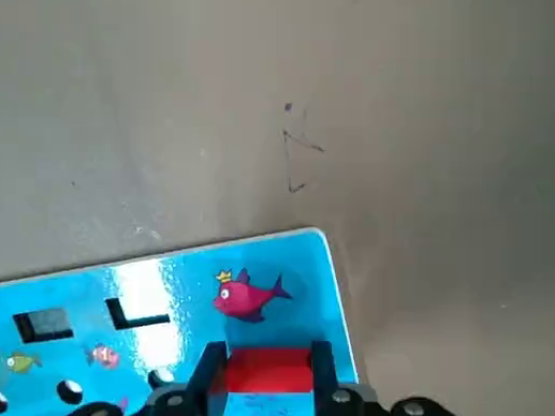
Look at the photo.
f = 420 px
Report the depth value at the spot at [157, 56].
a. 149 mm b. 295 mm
a
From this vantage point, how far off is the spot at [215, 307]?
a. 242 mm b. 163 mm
b
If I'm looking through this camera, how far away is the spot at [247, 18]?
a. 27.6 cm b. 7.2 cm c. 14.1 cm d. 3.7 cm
c
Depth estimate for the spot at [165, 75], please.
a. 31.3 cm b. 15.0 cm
b
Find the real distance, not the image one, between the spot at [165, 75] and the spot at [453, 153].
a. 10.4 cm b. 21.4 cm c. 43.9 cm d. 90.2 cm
a
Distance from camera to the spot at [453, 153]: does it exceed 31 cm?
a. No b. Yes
a
